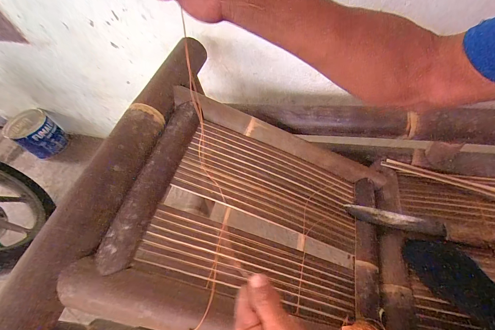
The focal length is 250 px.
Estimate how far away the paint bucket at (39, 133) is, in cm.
114.6
